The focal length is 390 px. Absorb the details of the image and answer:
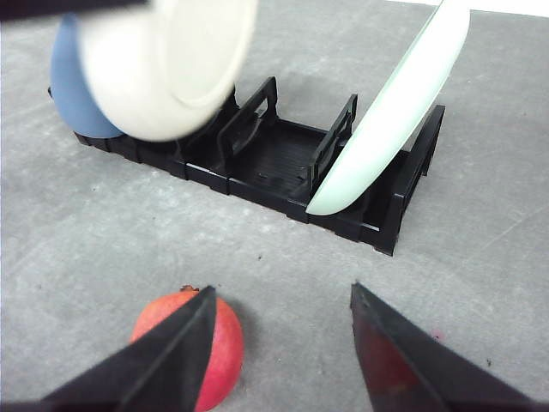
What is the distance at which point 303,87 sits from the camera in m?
0.517

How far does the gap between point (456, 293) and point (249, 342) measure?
0.561 feet

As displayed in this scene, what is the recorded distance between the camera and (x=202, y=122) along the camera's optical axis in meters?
0.311

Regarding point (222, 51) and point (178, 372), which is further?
point (222, 51)

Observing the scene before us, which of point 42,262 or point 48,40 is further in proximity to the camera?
point 48,40

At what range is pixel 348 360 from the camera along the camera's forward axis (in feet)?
0.951

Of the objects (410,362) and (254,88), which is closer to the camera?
(410,362)

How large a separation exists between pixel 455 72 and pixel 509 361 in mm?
366

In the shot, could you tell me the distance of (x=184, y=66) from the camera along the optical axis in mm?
262

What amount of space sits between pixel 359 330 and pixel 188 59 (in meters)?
0.219

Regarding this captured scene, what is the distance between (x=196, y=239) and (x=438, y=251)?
0.731 feet

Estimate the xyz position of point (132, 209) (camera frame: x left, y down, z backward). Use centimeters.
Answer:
(15.7, 0.5, -40.8)

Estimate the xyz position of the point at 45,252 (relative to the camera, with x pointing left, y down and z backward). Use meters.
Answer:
(0.233, 0.047, -0.384)

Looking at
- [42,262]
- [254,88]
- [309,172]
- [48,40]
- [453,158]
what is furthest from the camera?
[48,40]

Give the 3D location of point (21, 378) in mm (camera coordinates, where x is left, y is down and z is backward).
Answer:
(206, 138, -306)

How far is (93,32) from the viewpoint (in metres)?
0.220

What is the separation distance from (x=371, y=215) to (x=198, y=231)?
0.547 ft

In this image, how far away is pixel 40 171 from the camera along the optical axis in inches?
18.19

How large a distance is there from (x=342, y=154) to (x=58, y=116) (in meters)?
0.454

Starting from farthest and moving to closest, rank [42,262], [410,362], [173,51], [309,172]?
[42,262]
[309,172]
[173,51]
[410,362]

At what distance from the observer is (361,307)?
0.108m

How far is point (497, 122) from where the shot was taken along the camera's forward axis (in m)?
0.434

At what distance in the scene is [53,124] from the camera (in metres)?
0.521
